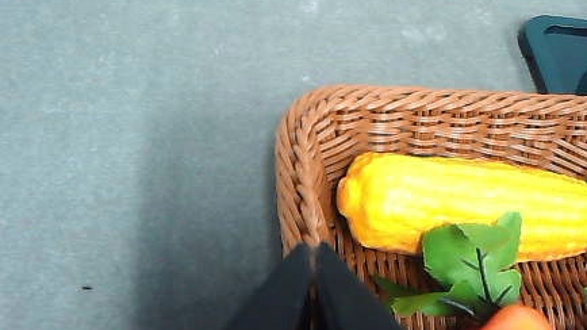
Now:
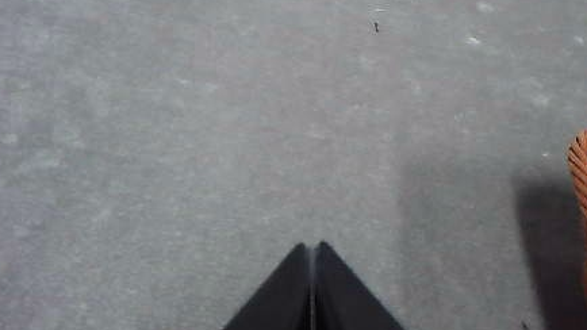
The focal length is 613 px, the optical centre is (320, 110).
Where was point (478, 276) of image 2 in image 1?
[216, 247]
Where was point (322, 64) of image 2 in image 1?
[62, 4]
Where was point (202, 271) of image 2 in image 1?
out of view
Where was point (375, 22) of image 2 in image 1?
out of view
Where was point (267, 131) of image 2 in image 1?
out of view
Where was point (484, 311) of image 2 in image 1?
[218, 286]
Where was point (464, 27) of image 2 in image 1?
out of view
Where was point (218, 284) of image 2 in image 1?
out of view
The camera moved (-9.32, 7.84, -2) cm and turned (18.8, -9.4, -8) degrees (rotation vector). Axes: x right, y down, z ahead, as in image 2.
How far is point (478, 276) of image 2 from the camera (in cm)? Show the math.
In image 1: (216, 247)
Lens distortion: small
Without the rotation = (216, 247) rotated by (-18.8, 9.4, 8) degrees = (276, 467)
Parallax in x = 276 − 478 = -202 px
Pixels from centre = 276 − 320 = -44 px
Depth = (focal length × move right − pixels from centre × move ahead) ÷ parallax = (613 × (-9.32) − (-44) × (-2)) ÷ (-202) = (-5713.16 − 88) ÷ (-202) = -5801.16 ÷ (-202) = 28.7 cm
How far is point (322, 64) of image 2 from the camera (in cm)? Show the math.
In image 1: (62, 4)
Lens distortion: small
Without the rotation = (62, 4) rotated by (-18.8, 9.4, 8) degrees = (178, 181)
Parallax in x = 178 − 322 = -144 px
Pixels from centre = 178 − 320 = -142 px
Depth = (focal length × move right − pixels from centre × move ahead) ÷ parallax = (613 × (-9.32) − (-142) × (-2)) ÷ (-144) = (-5713.16 − 284) ÷ (-144) = -5997.16 ÷ (-144) = 41.6 cm
